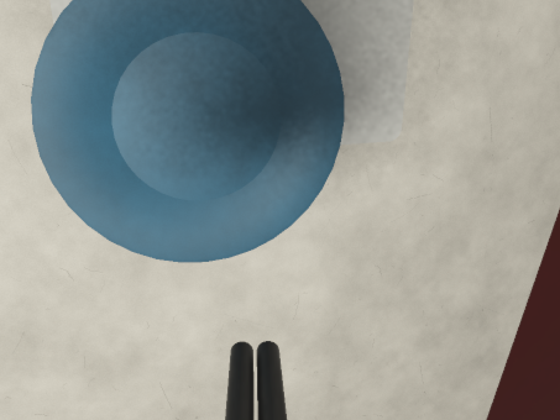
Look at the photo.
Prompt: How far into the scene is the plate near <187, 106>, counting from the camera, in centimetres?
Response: 25.4 cm

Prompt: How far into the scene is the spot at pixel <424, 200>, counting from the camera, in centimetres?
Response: 34.8 cm

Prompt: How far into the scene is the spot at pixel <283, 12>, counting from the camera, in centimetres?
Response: 24.1 cm

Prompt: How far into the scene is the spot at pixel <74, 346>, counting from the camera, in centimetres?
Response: 30.1 cm

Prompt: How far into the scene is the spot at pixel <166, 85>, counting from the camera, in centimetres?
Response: 24.5 cm

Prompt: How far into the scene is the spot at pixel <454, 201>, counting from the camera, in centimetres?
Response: 35.8 cm

